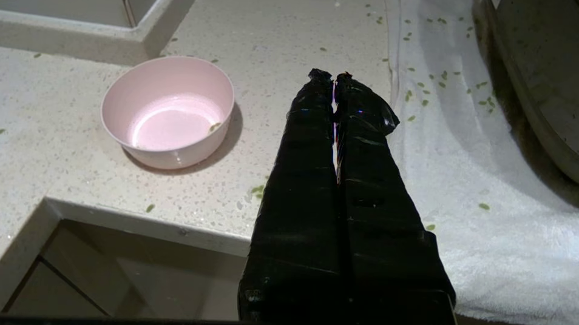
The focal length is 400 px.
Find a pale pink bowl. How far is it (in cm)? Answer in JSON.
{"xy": [167, 104], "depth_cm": 41.7}
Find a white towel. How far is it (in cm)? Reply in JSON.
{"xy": [561, 257], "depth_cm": 32.9}
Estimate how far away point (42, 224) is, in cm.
36.2
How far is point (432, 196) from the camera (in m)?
0.36
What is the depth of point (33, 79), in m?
0.45
